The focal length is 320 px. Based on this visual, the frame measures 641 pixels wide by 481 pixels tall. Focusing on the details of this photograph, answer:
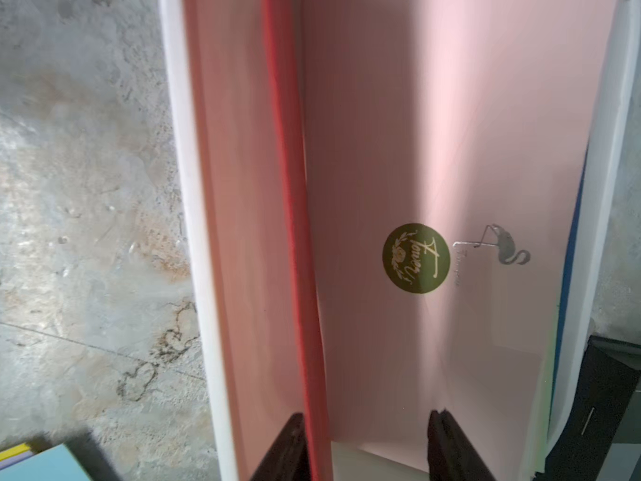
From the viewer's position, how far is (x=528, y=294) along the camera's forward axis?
0.380 ft

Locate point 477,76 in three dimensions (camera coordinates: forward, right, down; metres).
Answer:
(0.109, 0.057, -0.055)

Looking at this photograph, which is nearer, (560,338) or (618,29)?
(618,29)

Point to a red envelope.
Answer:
[291,164]

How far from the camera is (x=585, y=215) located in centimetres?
12.0

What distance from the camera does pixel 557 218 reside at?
0.107 meters

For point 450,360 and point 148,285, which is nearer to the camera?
point 450,360

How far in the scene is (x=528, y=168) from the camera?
0.108m

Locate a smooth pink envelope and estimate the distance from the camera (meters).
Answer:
(417, 115), 0.119 meters

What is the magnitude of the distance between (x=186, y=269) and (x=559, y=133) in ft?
0.559

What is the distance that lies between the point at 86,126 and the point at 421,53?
13.8 cm

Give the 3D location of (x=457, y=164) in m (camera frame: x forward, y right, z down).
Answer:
(0.117, 0.054, -0.027)

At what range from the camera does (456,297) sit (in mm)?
127

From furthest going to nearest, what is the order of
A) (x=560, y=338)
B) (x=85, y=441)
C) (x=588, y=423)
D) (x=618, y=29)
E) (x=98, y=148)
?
1. (x=588, y=423)
2. (x=85, y=441)
3. (x=98, y=148)
4. (x=560, y=338)
5. (x=618, y=29)

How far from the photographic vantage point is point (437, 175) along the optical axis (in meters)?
0.121

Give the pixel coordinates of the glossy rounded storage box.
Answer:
[243,223]

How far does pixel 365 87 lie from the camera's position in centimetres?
12.6

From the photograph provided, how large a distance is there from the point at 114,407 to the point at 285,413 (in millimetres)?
101

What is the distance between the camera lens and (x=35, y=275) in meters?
0.158

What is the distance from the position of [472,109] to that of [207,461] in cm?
22.4
